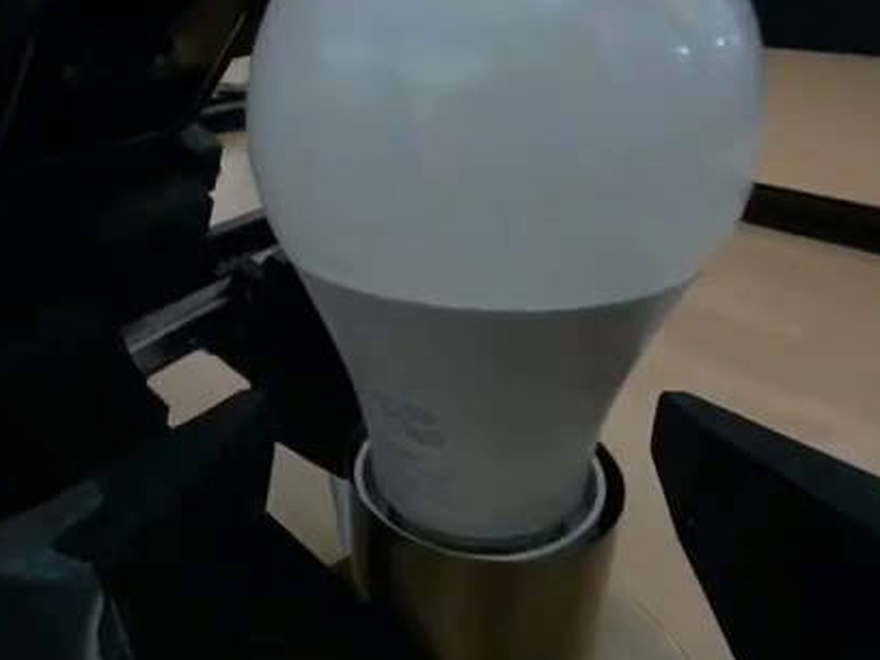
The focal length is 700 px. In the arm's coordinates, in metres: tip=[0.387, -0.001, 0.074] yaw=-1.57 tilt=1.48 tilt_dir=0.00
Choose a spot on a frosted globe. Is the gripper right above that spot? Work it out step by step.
Frosted globe: pixel (507, 147)
Going straight down, the gripper lands: below the picture
Offset right in the picture ≈ 0.003 m
Offset up in the picture ≈ -0.023 m (as if seen from straight overhead; perspective puts the point's pixel above the landing spot)
Picture right, in the arm's axes = (cos(yaw), sin(yaw)) = (cos(-1.57), sin(-1.57)) = (0.001, -1.000)
Picture up, in the arm's axes = (-sin(yaw), cos(yaw)) = (1.000, 0.001)
Move = offset right × picture right + offset up × picture up = 0.003 × (0.001, -1.000) + (-0.023) × (1.000, 0.001) = (-0.023, -0.003) m
New position = tip + move = (0.387, -0.001) + (-0.023, -0.003) = (0.364, -0.004) m
Length of the move = √((-0.023)² + (-0.003)²) = 0.023 m
Lined up (within 0.02 m)? 0.023 ≥ 0.02, so no
